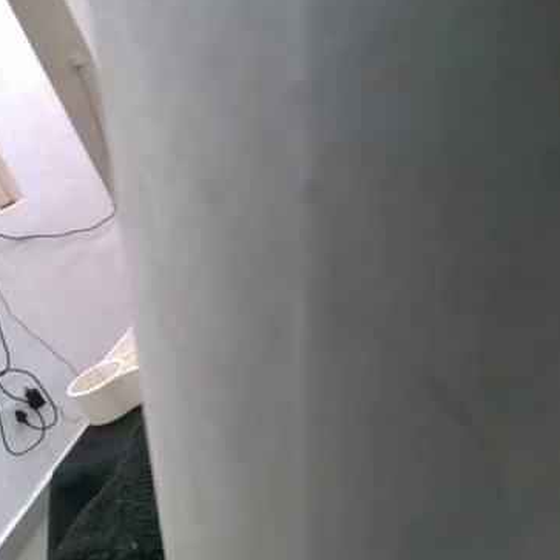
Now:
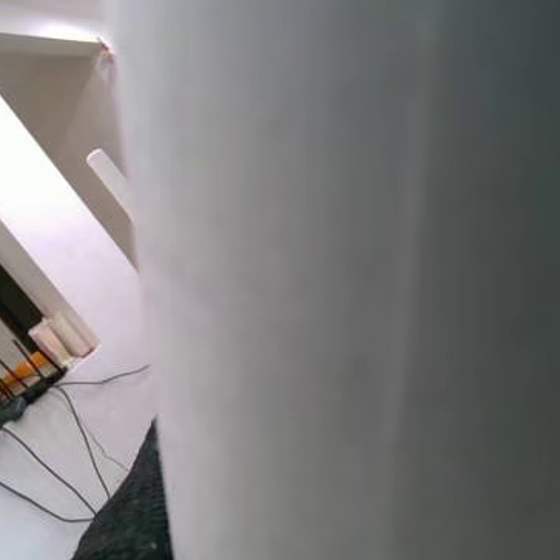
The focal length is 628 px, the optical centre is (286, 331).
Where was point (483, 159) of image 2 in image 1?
out of view
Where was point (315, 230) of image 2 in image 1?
out of view
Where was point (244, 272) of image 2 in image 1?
out of view
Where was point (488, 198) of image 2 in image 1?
out of view
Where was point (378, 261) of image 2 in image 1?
out of view
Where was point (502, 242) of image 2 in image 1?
out of view
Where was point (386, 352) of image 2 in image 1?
out of view
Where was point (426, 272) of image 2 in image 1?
out of view
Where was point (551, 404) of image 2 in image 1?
out of view
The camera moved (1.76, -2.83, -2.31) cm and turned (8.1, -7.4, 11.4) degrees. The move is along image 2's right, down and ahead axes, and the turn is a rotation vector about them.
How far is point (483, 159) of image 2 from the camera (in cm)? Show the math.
Match in image 1: out of view, so can't triangulate
Depth by eye ~ 4.0 cm
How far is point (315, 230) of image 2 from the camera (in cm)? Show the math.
Match in image 1: out of view, so can't triangulate
Depth by eye ~ 4.5 cm
